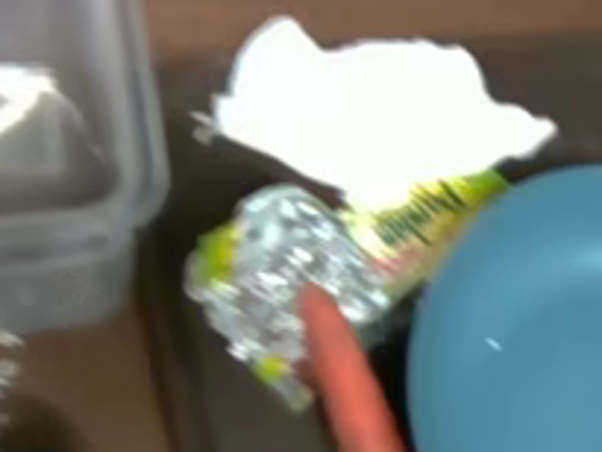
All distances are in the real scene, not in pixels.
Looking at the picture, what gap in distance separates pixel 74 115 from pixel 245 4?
96 millimetres

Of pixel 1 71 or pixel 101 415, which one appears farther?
pixel 1 71

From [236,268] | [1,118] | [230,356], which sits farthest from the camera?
[1,118]

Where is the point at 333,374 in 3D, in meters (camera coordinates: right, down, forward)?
(0.013, 0.055, 0.360)

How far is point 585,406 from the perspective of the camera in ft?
1.261

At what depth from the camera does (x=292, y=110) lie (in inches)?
16.31

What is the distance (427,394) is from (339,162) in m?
0.108

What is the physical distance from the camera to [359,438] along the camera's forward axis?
345mm

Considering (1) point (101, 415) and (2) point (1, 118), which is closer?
(1) point (101, 415)

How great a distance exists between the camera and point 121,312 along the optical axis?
0.381 meters

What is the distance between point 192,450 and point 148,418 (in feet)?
0.066

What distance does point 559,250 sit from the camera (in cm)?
39.8

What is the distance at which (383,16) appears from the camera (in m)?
0.466

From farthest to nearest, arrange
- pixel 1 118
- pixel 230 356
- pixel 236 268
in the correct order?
1. pixel 1 118
2. pixel 230 356
3. pixel 236 268

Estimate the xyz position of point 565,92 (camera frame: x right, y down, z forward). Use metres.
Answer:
(0.128, -0.066, 0.459)

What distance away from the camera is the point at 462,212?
1.321 ft

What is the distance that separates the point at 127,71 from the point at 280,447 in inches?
5.66

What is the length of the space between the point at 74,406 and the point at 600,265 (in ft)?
0.715

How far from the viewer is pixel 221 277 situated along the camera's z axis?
353 millimetres

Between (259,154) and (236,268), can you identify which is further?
(259,154)

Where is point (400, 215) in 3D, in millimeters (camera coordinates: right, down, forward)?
(42, -4, 401)

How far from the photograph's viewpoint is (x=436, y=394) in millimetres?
356

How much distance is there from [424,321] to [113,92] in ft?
0.419
